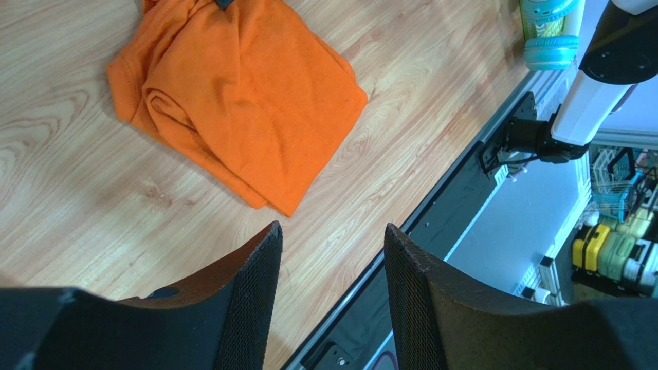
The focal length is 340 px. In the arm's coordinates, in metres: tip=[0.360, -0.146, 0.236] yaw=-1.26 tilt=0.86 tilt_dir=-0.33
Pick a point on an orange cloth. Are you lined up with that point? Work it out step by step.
Orange cloth: pixel (234, 86)
Spot straight below the gripper: (206, 167)
Offset right in the image ≈ 0.027 m
Offset up in the image ≈ 0.075 m
Image right, in the arm's axes = (cos(yaw), sin(yaw)) = (cos(-1.26), sin(-1.26)) = (0.306, -0.952)
Image up, in the arm's axes = (-sin(yaw), cos(yaw)) = (0.952, 0.306)
Move = offset right × image right + offset up × image up = 0.027 × (0.306, -0.952) + 0.075 × (0.952, 0.306) = (0.080, -0.003) m
Goal = tip + move = (0.360, -0.146) + (0.080, -0.003) = (0.440, -0.149) m
Length of the move = √(0.080² + (-0.003)²) = 0.080 m
Lined up (within 0.02 m)? 0.080 ≥ 0.02, so no
